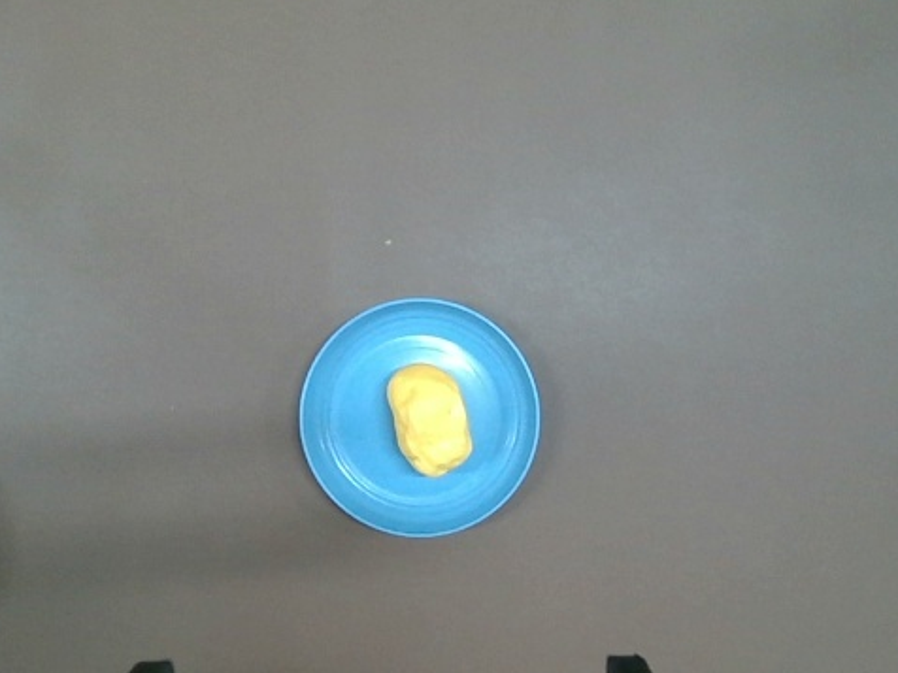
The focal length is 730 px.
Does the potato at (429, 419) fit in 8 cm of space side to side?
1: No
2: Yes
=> 2: Yes
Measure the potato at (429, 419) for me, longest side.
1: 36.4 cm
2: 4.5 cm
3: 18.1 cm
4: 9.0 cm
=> 4: 9.0 cm
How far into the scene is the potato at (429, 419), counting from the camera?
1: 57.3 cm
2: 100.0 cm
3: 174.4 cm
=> 1: 57.3 cm
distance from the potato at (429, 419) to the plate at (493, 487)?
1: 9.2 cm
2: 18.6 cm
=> 1: 9.2 cm
